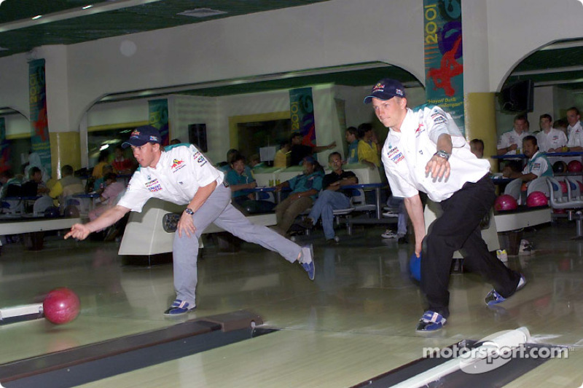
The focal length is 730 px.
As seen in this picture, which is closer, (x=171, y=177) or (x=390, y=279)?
(x=171, y=177)

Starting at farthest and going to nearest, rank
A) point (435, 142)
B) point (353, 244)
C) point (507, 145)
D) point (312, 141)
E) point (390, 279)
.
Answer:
point (312, 141), point (507, 145), point (353, 244), point (390, 279), point (435, 142)

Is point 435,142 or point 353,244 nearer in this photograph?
point 435,142

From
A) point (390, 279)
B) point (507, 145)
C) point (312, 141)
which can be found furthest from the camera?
point (312, 141)

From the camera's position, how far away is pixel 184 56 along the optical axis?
12312 millimetres

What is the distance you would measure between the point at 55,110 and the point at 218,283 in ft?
29.3

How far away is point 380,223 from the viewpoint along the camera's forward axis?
9.22 meters

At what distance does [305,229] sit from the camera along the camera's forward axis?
10.0m

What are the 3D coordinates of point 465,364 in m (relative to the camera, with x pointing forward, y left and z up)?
(2.91, -0.69, -0.68)

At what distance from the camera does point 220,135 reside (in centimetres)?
1738

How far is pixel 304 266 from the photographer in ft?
18.5

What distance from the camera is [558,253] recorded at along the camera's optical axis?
276 inches

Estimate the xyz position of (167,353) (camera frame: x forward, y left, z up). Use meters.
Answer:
(3.68, 0.62, -0.80)

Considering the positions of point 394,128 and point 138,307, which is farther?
point 138,307

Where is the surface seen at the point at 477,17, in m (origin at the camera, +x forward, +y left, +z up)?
(9.48, -2.40, 2.28)

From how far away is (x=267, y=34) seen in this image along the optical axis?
11391 millimetres

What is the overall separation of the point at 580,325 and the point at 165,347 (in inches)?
85.8

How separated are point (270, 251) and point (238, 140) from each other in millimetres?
9146

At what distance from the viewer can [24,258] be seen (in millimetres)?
9133

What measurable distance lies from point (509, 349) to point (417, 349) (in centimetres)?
50

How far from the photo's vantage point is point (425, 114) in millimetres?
3807

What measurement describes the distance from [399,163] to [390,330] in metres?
0.92

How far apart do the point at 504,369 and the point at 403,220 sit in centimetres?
565
